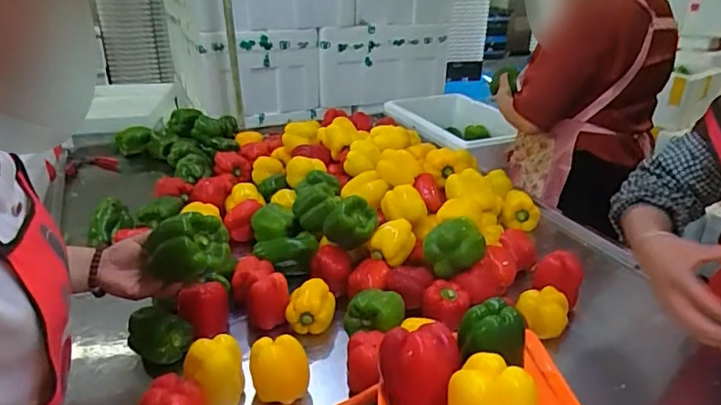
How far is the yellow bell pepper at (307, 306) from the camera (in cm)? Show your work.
Edge pixels: (314, 277), (313, 335)
Real size ~ 9.7 cm
Apparent size = sqrt((314 - 313)**2 + (335 - 277)**2) = 58 px
Focal length ~ 520 px
Distance = focal length * real size / apparent size = 520 * 9.7 / 58 = 87.0 cm
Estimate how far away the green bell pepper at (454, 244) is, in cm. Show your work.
Edge pixels: (425, 262), (478, 227)
Real size ~ 11.0 cm
Apparent size = sqrt((478 - 425)**2 + (262 - 227)**2) = 64 px
Distance = focal length * real size / apparent size = 520 * 11.0 / 64 = 89.4 cm
